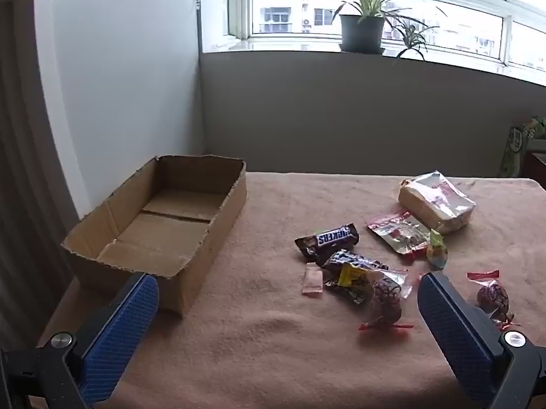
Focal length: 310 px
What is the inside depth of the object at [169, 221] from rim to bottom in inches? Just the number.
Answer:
2.4
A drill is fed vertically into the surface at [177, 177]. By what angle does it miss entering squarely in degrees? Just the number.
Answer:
81
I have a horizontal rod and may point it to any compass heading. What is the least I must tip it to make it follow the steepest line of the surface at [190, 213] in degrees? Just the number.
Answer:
2
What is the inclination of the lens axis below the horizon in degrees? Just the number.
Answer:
33
